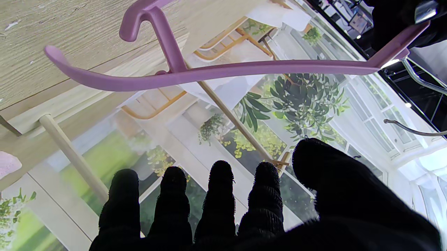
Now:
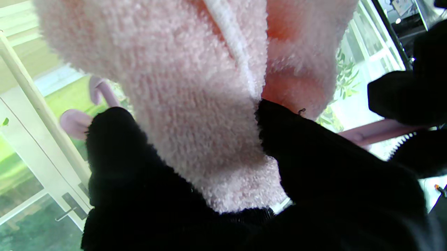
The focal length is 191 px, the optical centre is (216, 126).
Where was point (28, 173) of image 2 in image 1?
[58, 244]
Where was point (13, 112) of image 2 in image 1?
[40, 185]
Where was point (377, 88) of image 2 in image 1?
moved
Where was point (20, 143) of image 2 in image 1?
[49, 214]
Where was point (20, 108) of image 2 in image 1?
[47, 179]
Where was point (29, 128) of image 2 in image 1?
[56, 197]
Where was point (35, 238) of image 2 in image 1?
out of view
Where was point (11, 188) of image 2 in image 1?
out of view
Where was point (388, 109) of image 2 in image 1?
moved
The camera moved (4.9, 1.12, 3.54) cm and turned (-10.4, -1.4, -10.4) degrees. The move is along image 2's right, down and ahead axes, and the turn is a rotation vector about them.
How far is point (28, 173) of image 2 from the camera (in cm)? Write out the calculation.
Same point in image 1: (58, 244)
Lens distortion: small
Without the rotation = (58, 244) rotated by (10.4, 1.4, 10.4) degrees = (63, 173)
Shift in x = 63 - 28 = 35 px
Pixels from centre = 63 - 216 = -153 px
Depth = (focal length · move right - pixels from centre · move ahead) / shift = (191 · 4.9 - (-153) · 3.54) / 35 = (935.9 - (-541.62)) / 35 = 1477.52 / 35 = 42.2 cm
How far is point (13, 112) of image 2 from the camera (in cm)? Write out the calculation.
Same point in image 1: (40, 185)
Lens distortion: too large to triangulate
Estimated depth ≈ 41.4 cm
